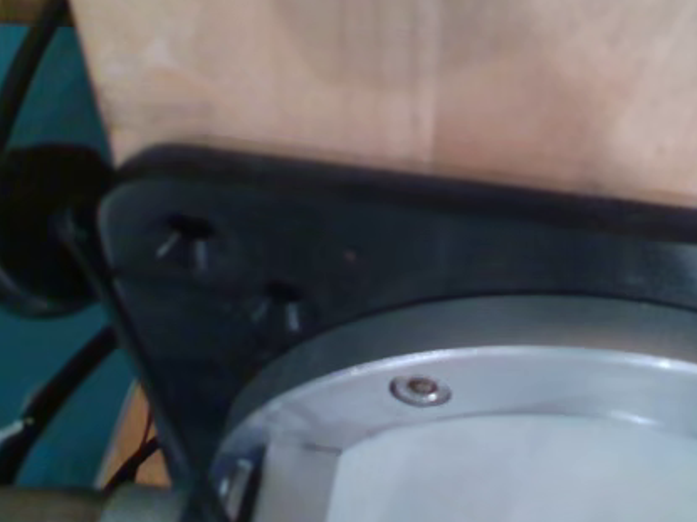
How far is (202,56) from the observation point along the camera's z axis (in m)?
0.122

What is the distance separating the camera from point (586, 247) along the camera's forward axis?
12.7cm

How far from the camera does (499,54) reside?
0.114 metres

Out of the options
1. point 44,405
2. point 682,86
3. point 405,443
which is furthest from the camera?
point 44,405

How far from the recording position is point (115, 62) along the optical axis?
126 millimetres

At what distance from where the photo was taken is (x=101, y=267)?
151 mm

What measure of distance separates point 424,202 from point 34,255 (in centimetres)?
5.8

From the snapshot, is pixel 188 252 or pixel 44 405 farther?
pixel 44 405

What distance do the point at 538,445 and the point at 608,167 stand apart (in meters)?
0.038

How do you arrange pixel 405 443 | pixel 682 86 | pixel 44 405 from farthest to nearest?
pixel 44 405
pixel 405 443
pixel 682 86

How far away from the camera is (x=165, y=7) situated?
11.8 cm

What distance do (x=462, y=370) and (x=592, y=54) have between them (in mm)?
47

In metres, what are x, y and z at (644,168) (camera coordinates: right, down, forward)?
(0.036, -0.011, 0.124)

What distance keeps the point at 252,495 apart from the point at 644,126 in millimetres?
78

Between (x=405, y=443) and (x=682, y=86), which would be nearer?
(x=682, y=86)

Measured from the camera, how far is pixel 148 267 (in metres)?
0.146

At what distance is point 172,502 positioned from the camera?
0.158 m

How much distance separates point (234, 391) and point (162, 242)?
29mm

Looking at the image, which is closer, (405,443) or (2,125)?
(405,443)

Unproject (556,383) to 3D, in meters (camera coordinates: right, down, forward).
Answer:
(0.028, 0.016, 0.136)

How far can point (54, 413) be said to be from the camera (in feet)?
0.737

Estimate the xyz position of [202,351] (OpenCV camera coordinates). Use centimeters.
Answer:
(-2.2, 1.4, 16.0)

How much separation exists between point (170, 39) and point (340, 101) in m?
0.021
